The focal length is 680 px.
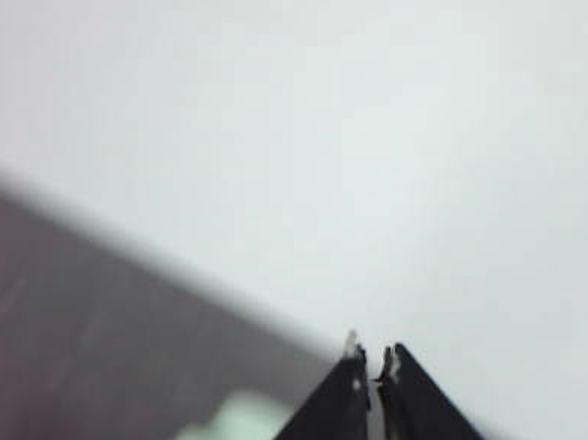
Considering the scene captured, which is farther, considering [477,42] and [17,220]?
[477,42]

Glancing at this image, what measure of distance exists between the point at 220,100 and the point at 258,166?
8.2cm

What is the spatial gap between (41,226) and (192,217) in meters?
0.147

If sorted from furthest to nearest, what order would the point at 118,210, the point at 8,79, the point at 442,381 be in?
the point at 442,381 > the point at 118,210 > the point at 8,79

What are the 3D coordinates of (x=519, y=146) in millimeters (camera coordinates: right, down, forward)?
(270, -88, 797)

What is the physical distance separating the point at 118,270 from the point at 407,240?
328 millimetres

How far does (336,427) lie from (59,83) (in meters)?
0.660

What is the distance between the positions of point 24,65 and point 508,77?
50.4 cm

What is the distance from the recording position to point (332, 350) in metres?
0.848

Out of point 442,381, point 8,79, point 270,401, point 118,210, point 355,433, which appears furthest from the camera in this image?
point 442,381

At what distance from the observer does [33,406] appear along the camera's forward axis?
447 mm

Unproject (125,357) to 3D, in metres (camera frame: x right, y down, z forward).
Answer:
(-0.130, 0.108, 0.560)

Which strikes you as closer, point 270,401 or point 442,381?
point 270,401

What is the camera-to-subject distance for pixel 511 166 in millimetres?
804

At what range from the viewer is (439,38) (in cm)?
73.7

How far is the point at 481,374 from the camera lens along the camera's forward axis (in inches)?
35.62

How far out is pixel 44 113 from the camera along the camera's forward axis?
2.288 feet

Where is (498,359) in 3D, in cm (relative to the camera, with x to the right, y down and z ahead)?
(27.4, 18.8, 90.2)

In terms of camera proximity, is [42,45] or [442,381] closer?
[42,45]

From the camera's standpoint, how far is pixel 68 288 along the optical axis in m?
0.608

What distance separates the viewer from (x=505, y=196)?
817 millimetres

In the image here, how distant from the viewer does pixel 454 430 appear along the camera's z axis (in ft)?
0.290
